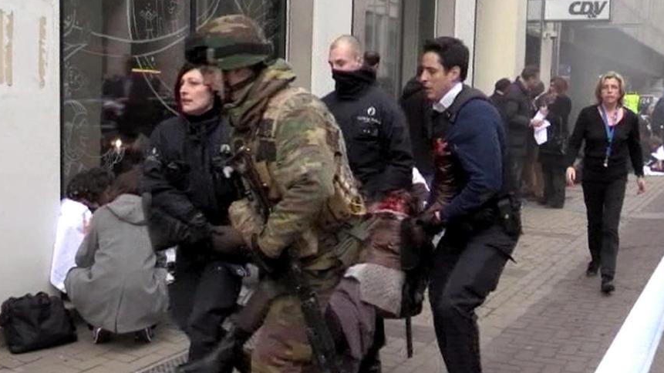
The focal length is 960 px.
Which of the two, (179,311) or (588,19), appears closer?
(179,311)

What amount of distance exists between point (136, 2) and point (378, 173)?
136 inches

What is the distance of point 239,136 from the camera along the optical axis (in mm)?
3564

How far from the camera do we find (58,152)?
6.62m

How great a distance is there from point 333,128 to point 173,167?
4.59 feet

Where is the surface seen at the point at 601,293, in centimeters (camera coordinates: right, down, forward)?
(226, 90, 807)

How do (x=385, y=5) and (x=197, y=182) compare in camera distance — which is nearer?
(x=197, y=182)

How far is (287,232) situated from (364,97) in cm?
229

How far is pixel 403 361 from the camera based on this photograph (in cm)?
598

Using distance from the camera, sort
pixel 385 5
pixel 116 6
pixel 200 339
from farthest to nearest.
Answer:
pixel 385 5, pixel 116 6, pixel 200 339

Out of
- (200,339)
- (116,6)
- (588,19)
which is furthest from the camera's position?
(588,19)

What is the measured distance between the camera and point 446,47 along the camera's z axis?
4.79m

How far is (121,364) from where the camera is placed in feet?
19.1

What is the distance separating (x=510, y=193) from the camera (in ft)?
16.0

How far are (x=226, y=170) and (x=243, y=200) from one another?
0.21 m

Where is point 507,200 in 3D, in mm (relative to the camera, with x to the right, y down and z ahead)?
(881, 71, 4825)

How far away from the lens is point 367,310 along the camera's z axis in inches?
151

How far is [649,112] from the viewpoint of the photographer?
26.2m

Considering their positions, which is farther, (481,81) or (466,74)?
(481,81)

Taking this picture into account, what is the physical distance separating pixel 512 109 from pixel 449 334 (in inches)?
309

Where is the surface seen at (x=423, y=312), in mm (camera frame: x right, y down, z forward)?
(696, 957, 7310)

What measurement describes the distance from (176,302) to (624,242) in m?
7.31

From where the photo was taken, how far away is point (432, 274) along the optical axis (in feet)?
16.1
